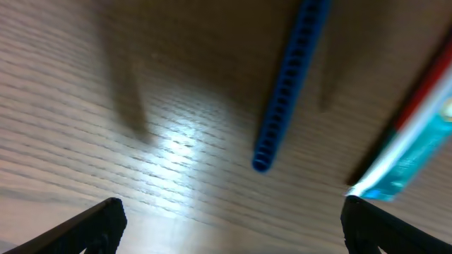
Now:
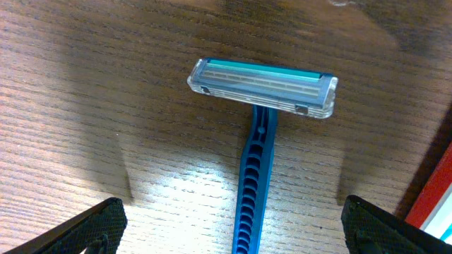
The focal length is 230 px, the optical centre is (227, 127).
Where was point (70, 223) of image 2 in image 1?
on the gripper
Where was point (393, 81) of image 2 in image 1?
out of view
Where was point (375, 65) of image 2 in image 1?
out of view
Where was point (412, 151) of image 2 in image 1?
[428, 34]
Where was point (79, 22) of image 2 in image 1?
out of view
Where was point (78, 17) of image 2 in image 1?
out of view
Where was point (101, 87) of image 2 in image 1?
out of view
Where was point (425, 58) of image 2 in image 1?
out of view
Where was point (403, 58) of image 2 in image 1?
out of view
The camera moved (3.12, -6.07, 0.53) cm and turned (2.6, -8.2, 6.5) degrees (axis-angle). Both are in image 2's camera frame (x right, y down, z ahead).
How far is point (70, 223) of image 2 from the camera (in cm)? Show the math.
Same point in image 1: it moves with the camera, so can't triangulate
Estimated depth ≈ 7.0 cm
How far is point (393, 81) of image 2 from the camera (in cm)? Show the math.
Same point in image 1: out of view, so can't triangulate
Estimated depth ≈ 8.1 cm
